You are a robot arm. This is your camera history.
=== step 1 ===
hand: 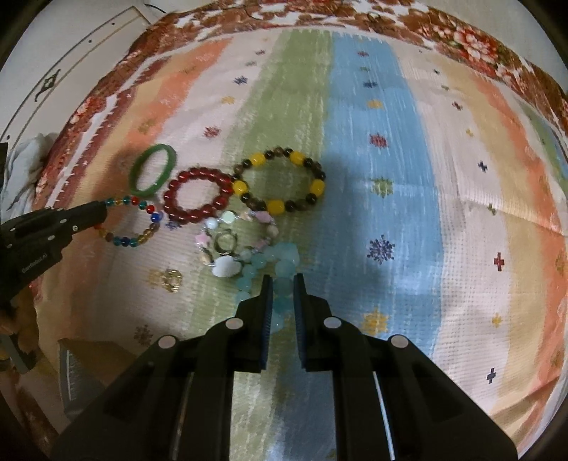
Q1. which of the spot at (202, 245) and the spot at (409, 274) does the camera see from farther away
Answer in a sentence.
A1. I think the spot at (202, 245).

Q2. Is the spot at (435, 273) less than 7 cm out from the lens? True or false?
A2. false

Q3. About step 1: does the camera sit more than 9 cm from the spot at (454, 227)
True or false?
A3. true

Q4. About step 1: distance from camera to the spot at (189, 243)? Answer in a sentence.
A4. I'd say 18 cm.

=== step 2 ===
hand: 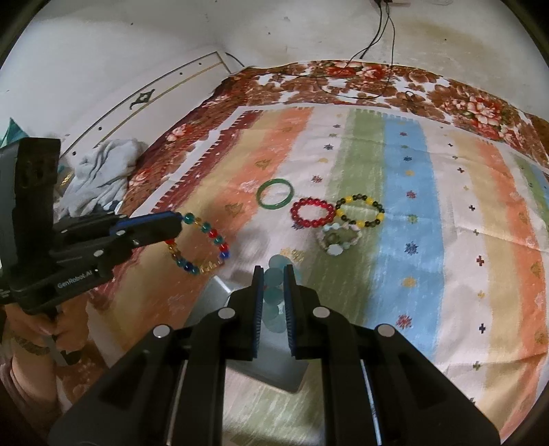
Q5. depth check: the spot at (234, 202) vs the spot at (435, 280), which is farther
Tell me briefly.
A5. The spot at (234, 202).

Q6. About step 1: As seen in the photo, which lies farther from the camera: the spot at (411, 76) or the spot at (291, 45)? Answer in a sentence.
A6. I think the spot at (291, 45).

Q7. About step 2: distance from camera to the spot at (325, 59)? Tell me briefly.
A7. 80 cm.

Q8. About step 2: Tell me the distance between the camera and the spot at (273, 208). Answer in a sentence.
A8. I'd estimate 38 cm.

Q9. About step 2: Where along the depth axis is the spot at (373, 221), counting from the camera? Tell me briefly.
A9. 32 cm.

